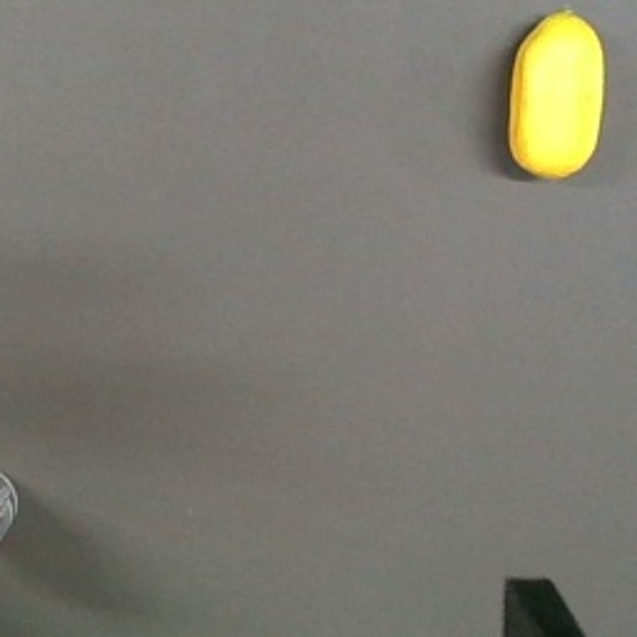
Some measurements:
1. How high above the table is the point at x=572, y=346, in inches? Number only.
0.0
